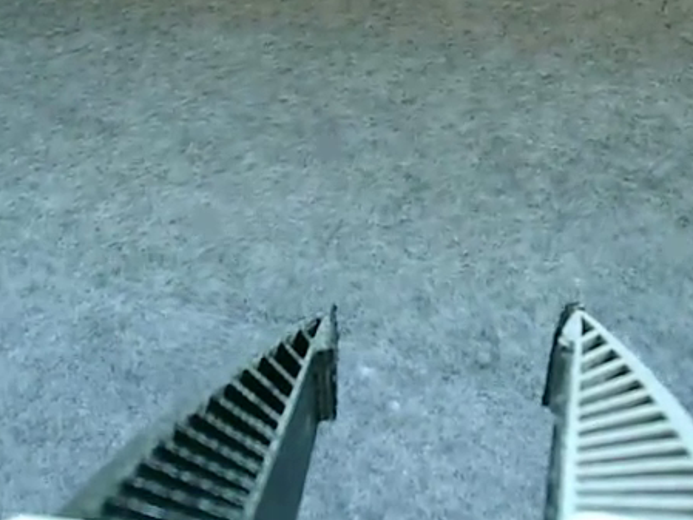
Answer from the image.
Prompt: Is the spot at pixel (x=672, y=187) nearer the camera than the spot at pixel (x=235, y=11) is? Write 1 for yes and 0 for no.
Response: 1

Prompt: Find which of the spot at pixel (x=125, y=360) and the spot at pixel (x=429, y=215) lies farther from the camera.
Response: The spot at pixel (x=429, y=215)

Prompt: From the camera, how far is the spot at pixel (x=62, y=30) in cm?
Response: 43.6 cm

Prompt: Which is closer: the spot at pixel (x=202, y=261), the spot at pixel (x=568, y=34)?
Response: The spot at pixel (x=202, y=261)

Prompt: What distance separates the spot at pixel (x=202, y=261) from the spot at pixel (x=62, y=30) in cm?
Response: 23.4 cm

